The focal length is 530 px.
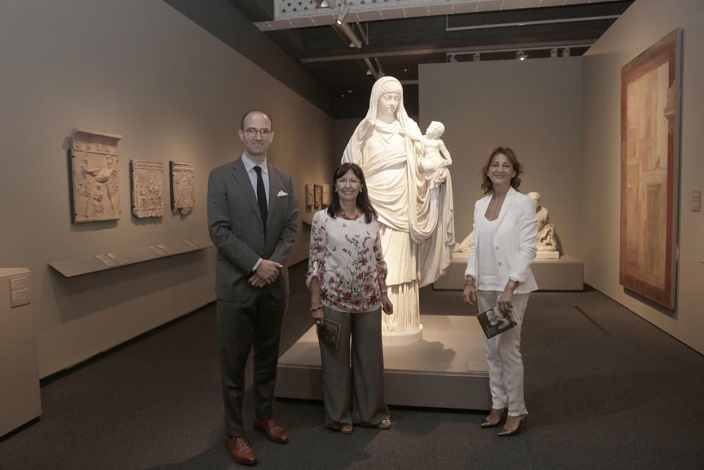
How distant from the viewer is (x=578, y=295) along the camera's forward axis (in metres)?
8.30

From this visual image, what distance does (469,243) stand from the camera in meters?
9.29

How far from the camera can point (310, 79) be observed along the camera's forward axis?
1423cm

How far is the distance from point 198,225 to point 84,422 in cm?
420

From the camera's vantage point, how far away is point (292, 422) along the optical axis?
146 inches

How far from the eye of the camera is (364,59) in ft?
42.2

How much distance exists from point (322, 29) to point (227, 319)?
10.1 metres

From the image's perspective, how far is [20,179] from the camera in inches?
175

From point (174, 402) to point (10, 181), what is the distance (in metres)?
2.26

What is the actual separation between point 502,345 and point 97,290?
13.4ft

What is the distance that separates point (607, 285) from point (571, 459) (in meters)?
5.74

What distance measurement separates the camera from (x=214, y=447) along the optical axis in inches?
132

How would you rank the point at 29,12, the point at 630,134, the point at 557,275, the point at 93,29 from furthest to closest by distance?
the point at 557,275 → the point at 630,134 → the point at 93,29 → the point at 29,12

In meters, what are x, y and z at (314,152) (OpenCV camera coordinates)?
(-1.02, -2.24, 14.40)

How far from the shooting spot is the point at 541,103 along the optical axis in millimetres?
9906

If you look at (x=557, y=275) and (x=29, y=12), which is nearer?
(x=29, y=12)

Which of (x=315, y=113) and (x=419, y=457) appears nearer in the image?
(x=419, y=457)

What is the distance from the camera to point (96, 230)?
5383mm

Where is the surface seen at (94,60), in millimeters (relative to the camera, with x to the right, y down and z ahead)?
(-2622, -1772, 5402)

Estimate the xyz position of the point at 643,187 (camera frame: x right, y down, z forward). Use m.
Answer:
(3.60, -0.58, 6.56)

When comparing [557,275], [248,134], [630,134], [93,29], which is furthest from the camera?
[557,275]

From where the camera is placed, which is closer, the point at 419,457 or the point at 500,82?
the point at 419,457

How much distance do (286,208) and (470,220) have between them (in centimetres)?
747
